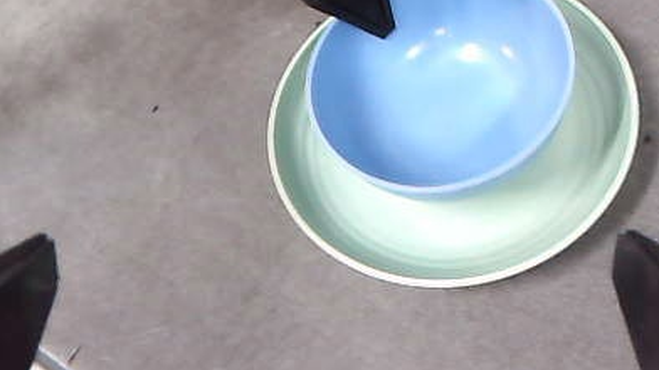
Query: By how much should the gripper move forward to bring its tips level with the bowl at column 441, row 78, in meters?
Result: 0.306
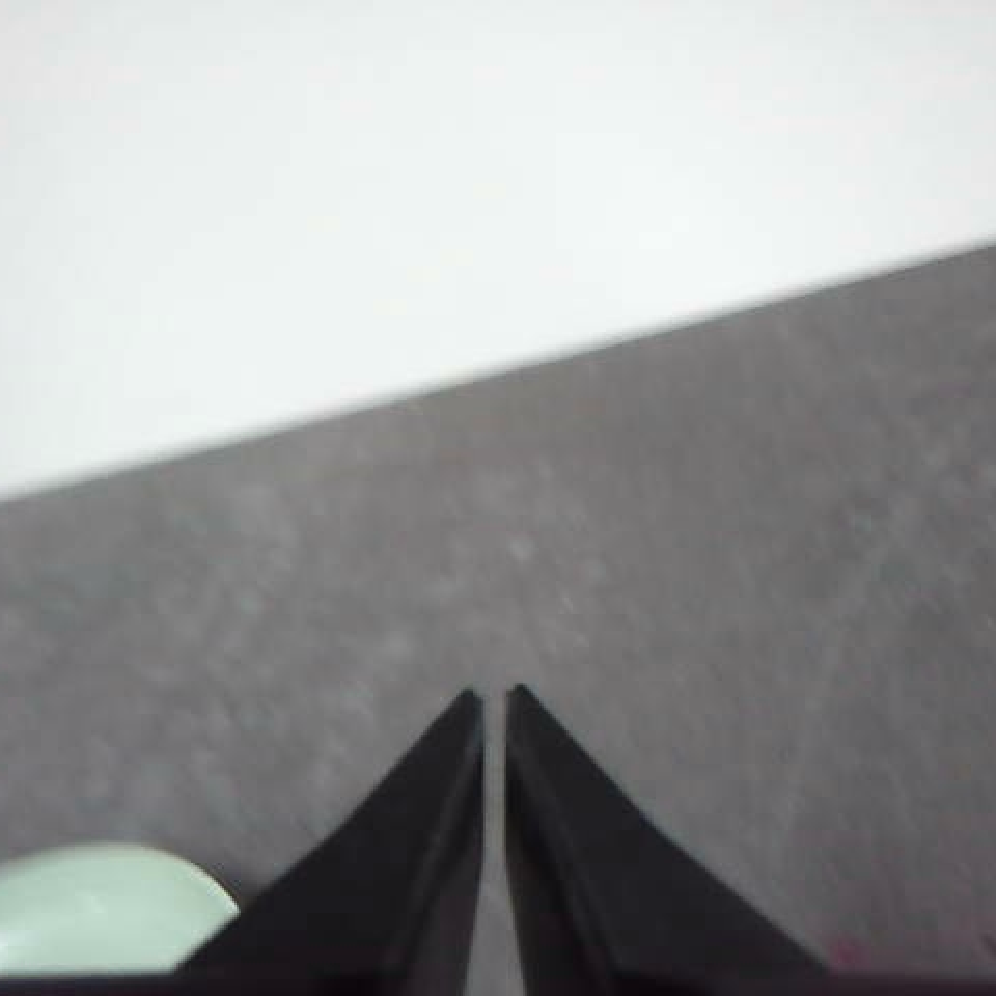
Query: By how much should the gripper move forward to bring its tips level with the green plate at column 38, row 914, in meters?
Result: 0.158
